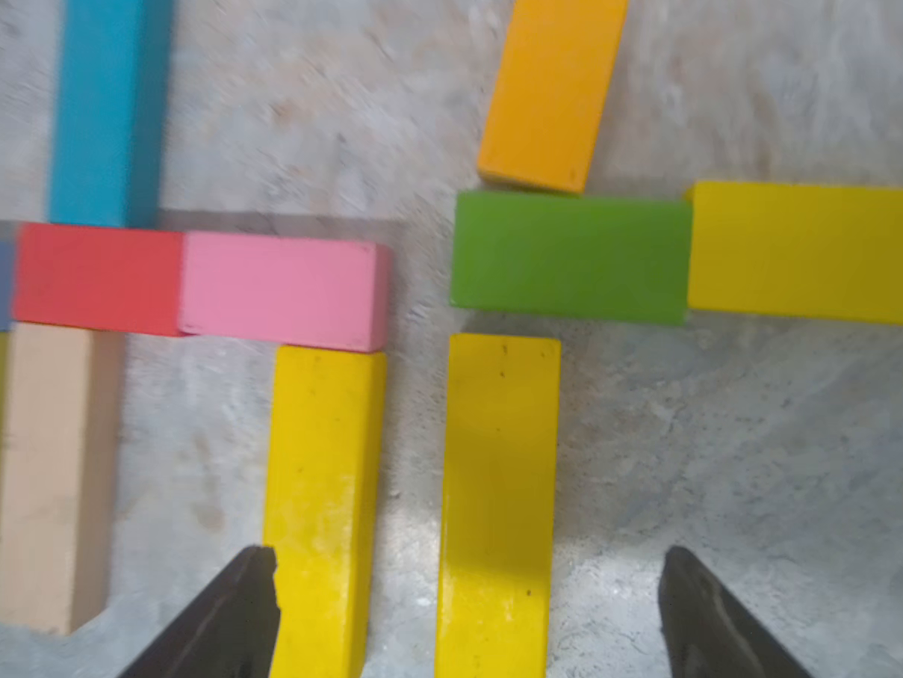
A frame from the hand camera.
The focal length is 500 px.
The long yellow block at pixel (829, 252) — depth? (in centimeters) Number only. 12.0
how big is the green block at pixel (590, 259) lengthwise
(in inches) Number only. 2.4
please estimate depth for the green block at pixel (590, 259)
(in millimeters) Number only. 130
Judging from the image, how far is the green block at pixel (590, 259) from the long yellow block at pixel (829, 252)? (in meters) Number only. 0.056
